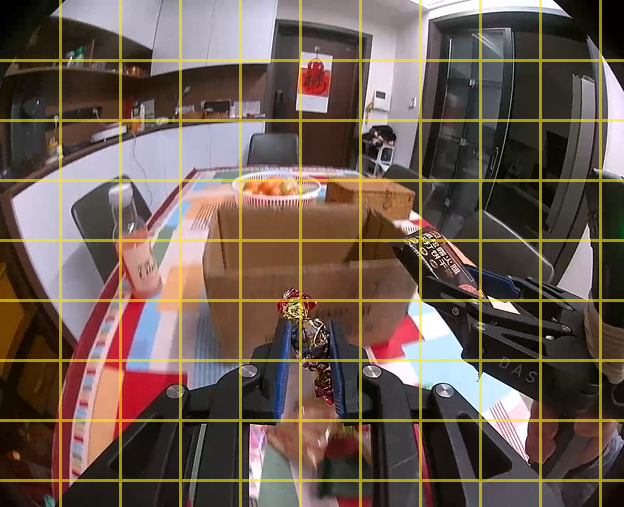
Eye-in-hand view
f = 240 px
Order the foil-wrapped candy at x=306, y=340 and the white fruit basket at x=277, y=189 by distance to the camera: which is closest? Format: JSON {"value": "foil-wrapped candy"}
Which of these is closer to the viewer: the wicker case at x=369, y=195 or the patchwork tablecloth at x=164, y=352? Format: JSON {"value": "patchwork tablecloth"}
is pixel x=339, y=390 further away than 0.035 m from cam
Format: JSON {"value": true}
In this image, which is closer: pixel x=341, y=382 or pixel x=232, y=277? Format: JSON {"value": "pixel x=341, y=382"}
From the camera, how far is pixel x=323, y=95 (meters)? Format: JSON {"value_m": 2.105}
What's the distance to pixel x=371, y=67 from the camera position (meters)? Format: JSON {"value_m": 1.844}
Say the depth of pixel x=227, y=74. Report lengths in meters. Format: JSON {"value_m": 1.633}
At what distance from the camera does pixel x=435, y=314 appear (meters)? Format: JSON {"value_m": 0.382}
